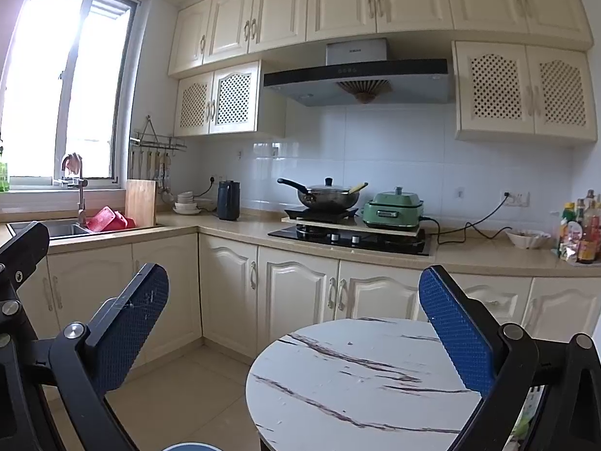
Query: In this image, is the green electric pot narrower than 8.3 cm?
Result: no
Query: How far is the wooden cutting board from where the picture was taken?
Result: 145 cm
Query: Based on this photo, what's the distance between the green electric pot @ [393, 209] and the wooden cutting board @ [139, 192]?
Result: 124 cm
